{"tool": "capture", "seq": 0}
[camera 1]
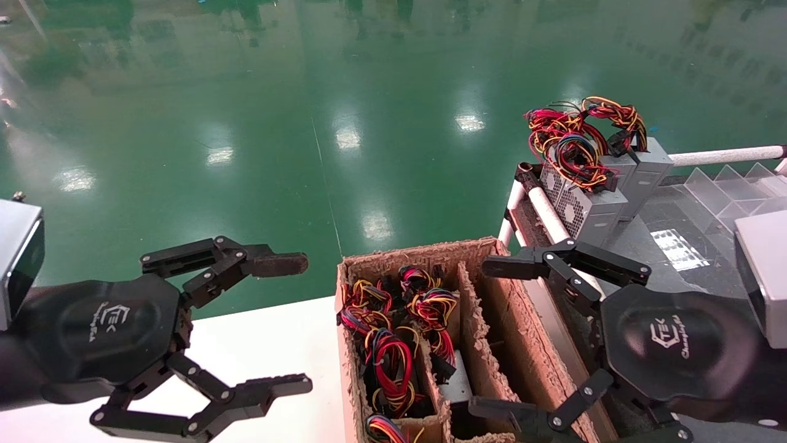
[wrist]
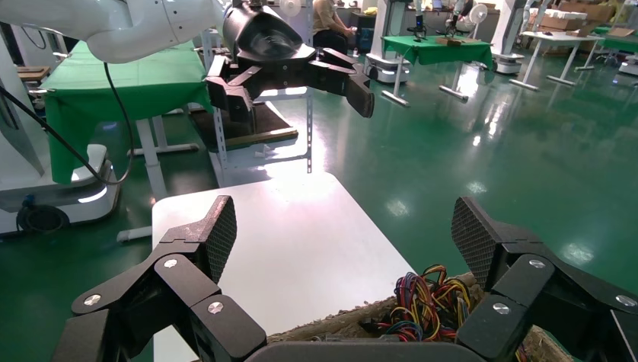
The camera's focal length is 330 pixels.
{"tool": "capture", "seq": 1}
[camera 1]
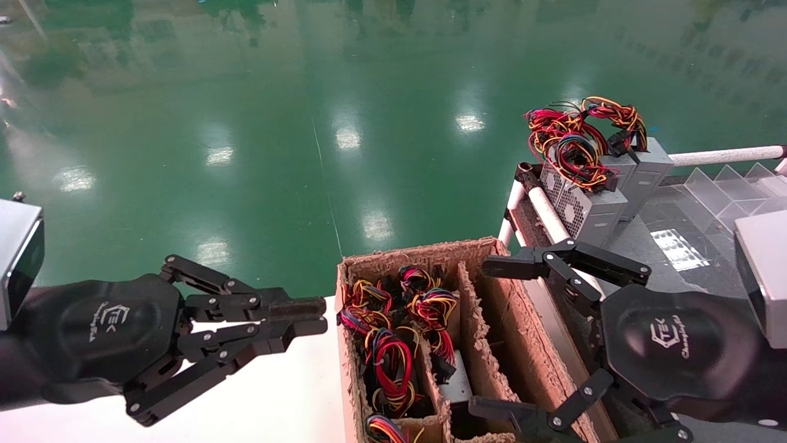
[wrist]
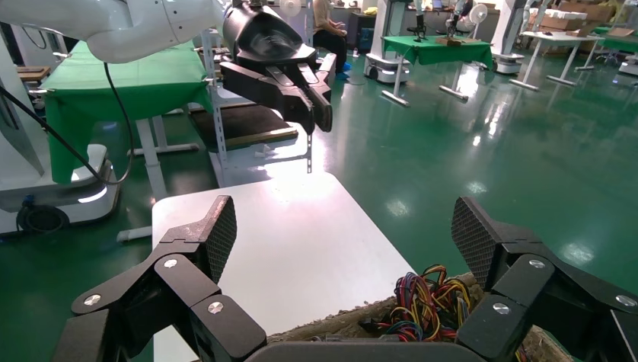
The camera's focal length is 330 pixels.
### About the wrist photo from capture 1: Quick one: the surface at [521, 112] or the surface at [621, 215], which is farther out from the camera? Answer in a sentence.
As for the surface at [621, 215] and the surface at [521, 112], the farther away is the surface at [521, 112].

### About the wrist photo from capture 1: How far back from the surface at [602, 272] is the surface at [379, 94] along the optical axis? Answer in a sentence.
Relative to the camera, the surface at [379, 94] is deeper than the surface at [602, 272] by 244 cm.

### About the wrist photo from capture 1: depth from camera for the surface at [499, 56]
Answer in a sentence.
The surface at [499, 56] sits 541 cm from the camera.

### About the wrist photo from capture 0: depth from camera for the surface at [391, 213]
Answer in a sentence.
The range from the camera to the surface at [391, 213] is 216 cm.

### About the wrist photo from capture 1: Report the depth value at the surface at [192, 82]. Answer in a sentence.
The surface at [192, 82] appears at a camera distance of 138 cm.

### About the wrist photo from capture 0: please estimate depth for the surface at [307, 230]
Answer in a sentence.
Relative to the camera, the surface at [307, 230] sits at a depth of 93 cm.

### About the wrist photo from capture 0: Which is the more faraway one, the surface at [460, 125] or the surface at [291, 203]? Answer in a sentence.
For the surface at [460, 125] versus the surface at [291, 203], the deeper object is the surface at [460, 125].

